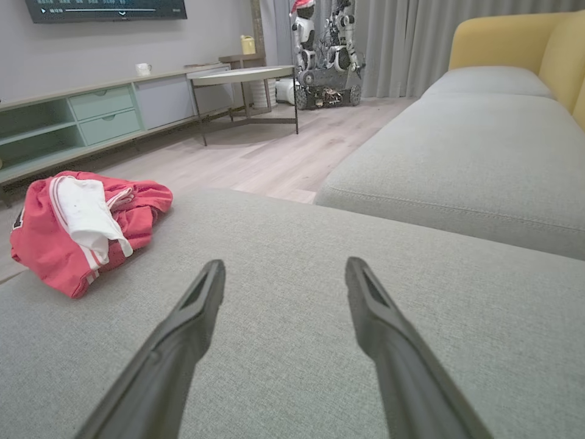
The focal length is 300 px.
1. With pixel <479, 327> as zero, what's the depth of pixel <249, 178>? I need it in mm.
The additional distance from the camera to pixel <249, 178>, beyond pixel <479, 327>, is 1422 millimeters.
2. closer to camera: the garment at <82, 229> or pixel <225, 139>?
Between the garment at <82, 229> and pixel <225, 139>, the one closer to the camera is the garment at <82, 229>.
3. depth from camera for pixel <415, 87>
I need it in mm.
Along the camera's viewing axis, pixel <415, 87> is 3461 millimeters out.
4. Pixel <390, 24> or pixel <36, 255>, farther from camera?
Looking at pixel <390, 24> and pixel <36, 255>, the one further back is pixel <390, 24>.
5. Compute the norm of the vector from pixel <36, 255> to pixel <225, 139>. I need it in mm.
Measured point to point, pixel <36, 255> and pixel <225, 139> are 2218 millimeters apart.
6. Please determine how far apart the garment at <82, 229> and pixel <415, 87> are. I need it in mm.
The distance separating the garment at <82, 229> and pixel <415, 87> is roughly 3811 millimeters.
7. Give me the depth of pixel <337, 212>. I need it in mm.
Judging by eye, pixel <337, 212> is 476 millimeters from the camera.
